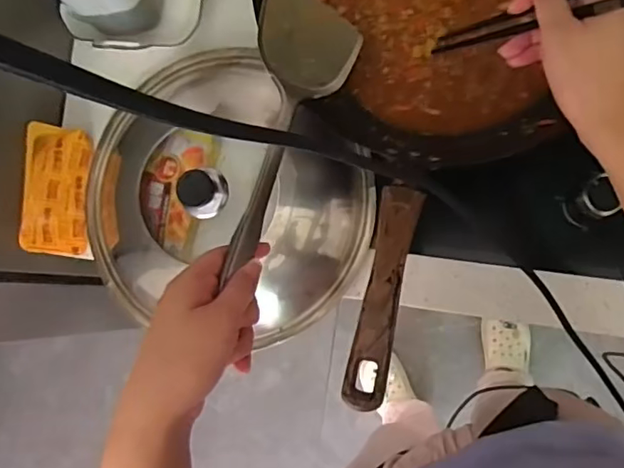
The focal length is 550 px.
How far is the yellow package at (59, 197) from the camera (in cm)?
65.9
